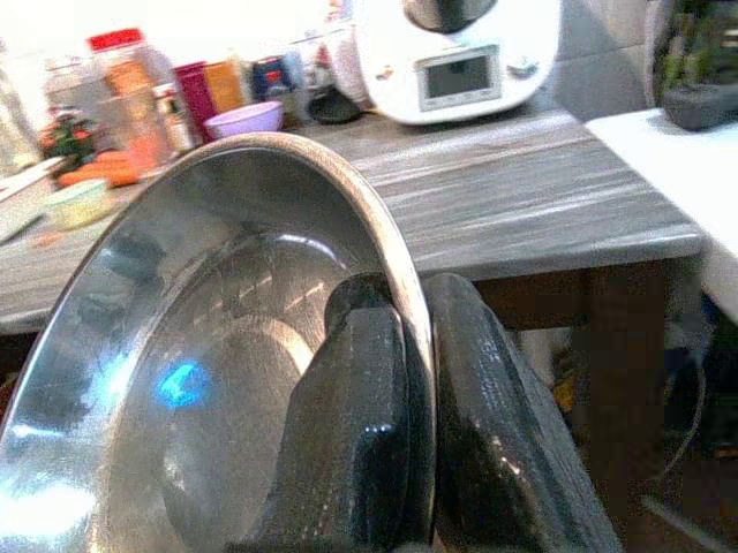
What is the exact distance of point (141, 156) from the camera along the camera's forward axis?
0.731m

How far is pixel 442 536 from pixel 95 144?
3.513 feet

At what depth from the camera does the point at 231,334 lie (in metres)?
0.164

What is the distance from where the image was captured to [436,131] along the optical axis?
674mm

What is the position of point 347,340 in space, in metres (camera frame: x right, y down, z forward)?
(-0.003, 0.011, 0.073)

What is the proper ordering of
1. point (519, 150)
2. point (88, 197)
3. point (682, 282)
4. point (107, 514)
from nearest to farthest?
point (107, 514) → point (682, 282) → point (519, 150) → point (88, 197)

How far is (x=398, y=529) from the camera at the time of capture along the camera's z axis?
65 mm

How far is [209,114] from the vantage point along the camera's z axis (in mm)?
916

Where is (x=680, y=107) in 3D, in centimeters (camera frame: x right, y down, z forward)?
(32.6, -16.9, 48.9)

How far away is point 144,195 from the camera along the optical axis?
0.548ft

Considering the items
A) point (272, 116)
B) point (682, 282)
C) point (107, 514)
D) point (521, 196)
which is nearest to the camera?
point (107, 514)

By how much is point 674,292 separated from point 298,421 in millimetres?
355

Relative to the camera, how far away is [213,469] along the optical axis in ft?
0.480

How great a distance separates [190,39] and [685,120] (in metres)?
0.885

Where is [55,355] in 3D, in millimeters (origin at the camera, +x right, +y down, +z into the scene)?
(-113, 31, 169)

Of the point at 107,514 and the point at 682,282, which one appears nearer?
the point at 107,514

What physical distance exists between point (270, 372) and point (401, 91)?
60.2 cm

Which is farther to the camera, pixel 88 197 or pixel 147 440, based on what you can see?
pixel 88 197

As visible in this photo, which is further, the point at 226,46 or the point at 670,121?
the point at 226,46

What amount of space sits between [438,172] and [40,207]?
2.130ft

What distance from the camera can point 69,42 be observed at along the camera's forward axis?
98.1 cm

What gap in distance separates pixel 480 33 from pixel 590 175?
32.9 cm

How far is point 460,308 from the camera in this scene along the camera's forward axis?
0.081 m
